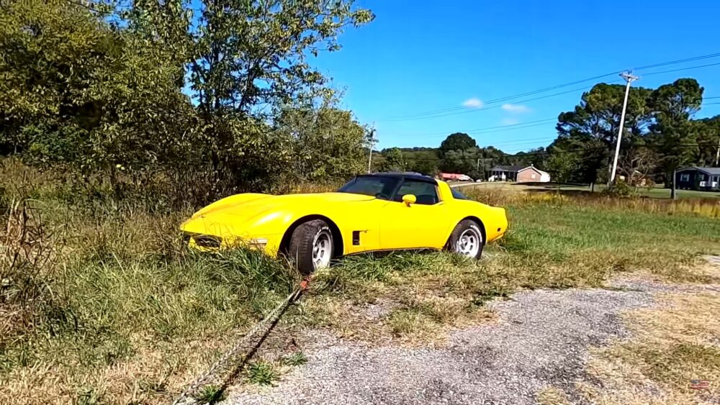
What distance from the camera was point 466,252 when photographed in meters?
6.65

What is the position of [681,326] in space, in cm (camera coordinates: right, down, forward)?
(270, 104, 405)

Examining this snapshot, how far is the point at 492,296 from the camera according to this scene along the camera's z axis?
15.5 ft

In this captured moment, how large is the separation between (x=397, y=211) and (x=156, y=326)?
3.21 meters

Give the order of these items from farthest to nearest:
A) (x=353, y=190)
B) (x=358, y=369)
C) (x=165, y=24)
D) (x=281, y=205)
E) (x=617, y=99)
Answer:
(x=617, y=99)
(x=165, y=24)
(x=353, y=190)
(x=281, y=205)
(x=358, y=369)

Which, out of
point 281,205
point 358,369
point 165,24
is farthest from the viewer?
point 165,24

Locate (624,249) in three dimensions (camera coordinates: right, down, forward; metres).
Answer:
(4.44, 0.80, 8.10)

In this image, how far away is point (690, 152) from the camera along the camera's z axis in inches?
1980

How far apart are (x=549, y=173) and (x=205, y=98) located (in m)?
59.0

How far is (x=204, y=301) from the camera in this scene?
3.70 metres

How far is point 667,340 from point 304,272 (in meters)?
3.16

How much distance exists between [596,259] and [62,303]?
6.46m

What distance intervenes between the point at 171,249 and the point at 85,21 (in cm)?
1287

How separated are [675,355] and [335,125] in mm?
21155

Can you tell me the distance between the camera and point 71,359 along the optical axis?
2.74 meters

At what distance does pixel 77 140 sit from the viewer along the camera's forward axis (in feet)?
28.2

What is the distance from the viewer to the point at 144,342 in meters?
3.04

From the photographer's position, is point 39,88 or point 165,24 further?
point 39,88

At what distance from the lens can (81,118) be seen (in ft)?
46.9

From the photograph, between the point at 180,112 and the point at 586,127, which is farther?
the point at 586,127

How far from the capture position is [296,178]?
12.6 meters

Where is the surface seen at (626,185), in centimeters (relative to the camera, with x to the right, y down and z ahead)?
(1697, -110, 3072)
